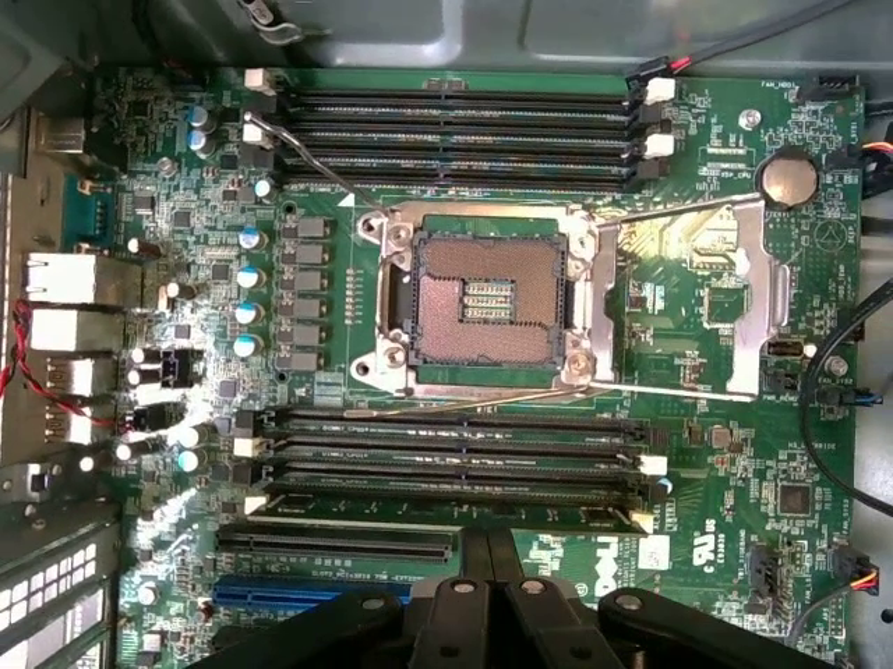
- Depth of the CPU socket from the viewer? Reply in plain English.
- The range from the camera to the CPU socket is 215 millimeters.
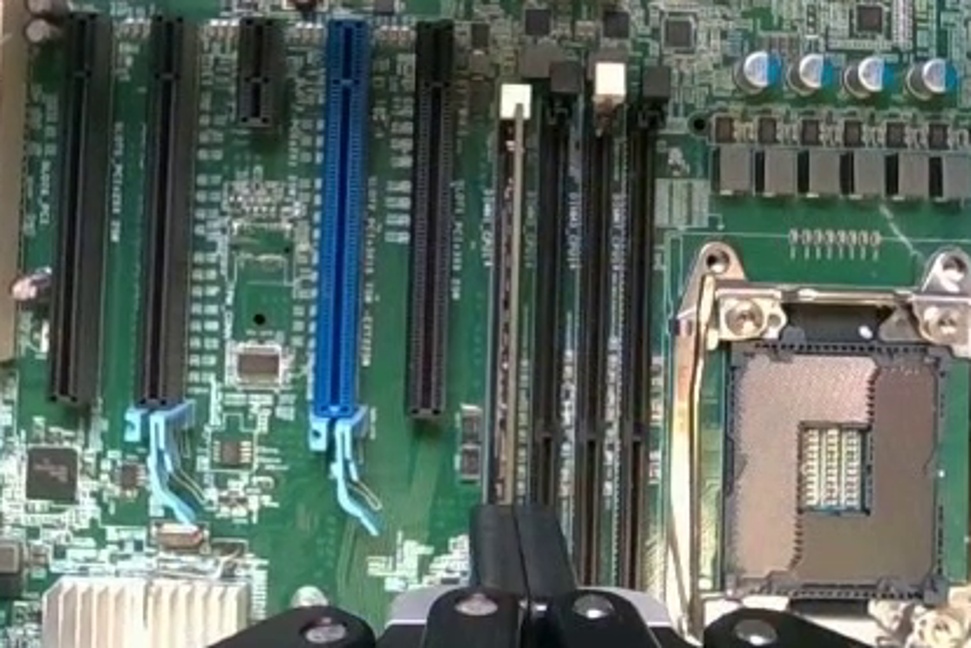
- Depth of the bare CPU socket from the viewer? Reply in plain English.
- The range from the camera to the bare CPU socket is 215 millimeters.
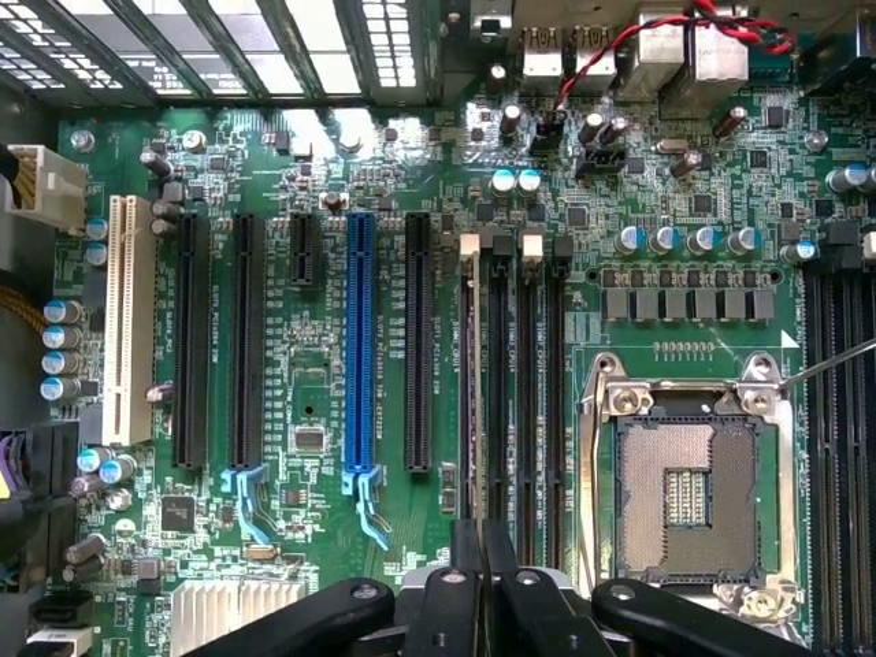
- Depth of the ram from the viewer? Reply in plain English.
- The range from the camera to the ram is 192 millimeters.
